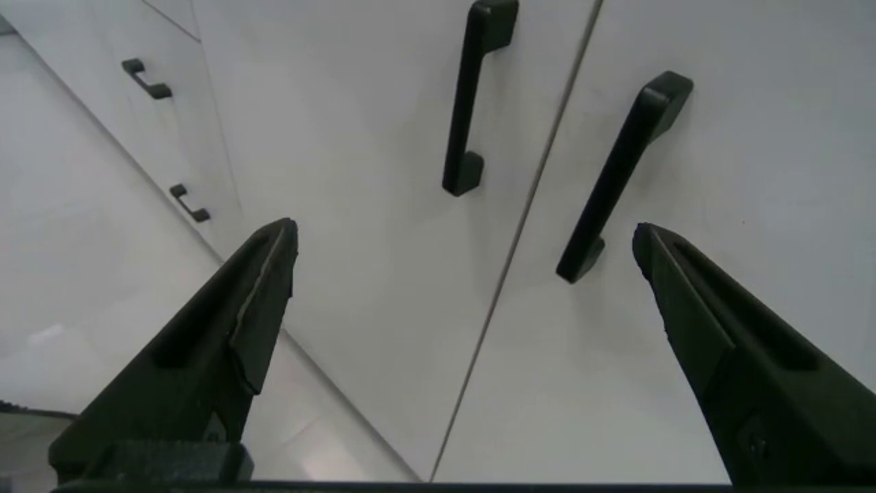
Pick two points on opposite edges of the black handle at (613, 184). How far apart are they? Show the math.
Actual size ≈ 10.3 cm
Opposite edges: (561, 277), (675, 74)
Size in the image = √((675 − 561)² + (277 − 74)²) = 233 px
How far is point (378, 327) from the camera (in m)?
0.467
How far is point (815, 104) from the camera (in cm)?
14.7
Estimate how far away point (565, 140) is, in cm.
21.7
